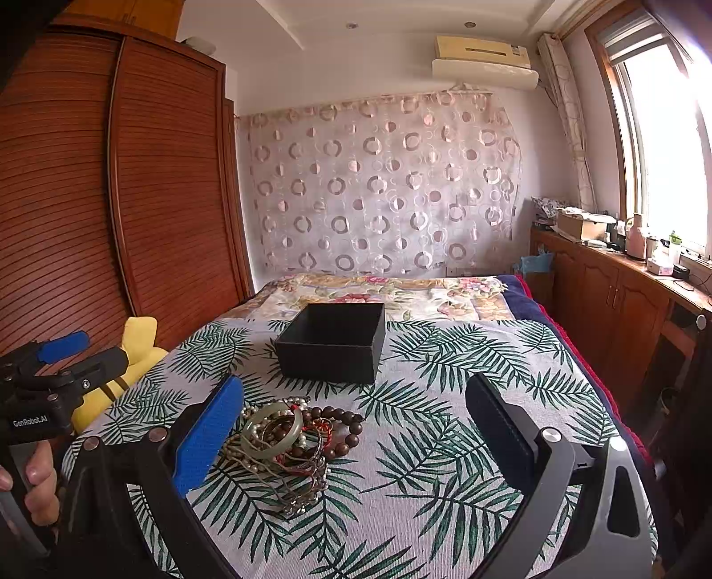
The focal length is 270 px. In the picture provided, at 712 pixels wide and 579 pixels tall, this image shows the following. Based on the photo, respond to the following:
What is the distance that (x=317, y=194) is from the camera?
6.942 feet

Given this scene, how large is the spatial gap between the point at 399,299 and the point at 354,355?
1027 mm

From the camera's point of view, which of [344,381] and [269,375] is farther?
[269,375]

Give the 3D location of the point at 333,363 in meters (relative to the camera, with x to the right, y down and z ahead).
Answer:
(-0.026, 0.076, 0.328)

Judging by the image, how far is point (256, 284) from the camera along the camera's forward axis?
2492 mm

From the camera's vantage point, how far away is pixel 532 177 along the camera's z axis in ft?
5.66

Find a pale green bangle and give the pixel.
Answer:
(273, 430)

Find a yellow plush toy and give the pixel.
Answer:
[129,370]

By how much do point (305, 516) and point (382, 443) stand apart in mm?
106

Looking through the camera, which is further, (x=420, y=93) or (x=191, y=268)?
(x=420, y=93)

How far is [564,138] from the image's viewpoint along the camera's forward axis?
1504 mm

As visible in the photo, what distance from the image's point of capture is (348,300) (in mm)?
1349

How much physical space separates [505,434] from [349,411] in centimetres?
24.1

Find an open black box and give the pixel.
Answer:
(332, 341)

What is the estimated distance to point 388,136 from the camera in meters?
1.84

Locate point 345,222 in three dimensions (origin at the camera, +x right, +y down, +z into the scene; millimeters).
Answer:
(-81, -632, 2163)

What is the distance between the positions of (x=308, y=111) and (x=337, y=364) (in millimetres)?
2267

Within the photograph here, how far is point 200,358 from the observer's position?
0.42 m

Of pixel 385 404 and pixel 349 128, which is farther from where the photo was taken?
pixel 349 128

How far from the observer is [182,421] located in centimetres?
7.0
